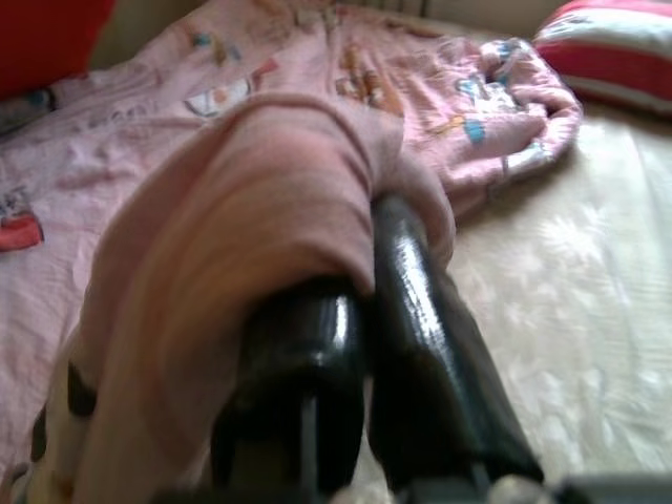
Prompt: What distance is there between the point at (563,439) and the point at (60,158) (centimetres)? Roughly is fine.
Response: 72 centimetres

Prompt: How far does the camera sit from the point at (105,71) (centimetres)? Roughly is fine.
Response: 81 centimetres

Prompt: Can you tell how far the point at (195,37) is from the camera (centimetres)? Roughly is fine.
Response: 91 centimetres

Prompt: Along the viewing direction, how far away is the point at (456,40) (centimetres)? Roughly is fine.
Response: 110 centimetres

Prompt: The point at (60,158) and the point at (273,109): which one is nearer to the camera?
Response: The point at (273,109)

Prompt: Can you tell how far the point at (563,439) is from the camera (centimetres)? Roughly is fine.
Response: 40 centimetres

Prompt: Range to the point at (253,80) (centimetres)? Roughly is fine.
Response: 84 centimetres

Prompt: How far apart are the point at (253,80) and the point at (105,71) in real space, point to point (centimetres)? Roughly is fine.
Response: 29 centimetres

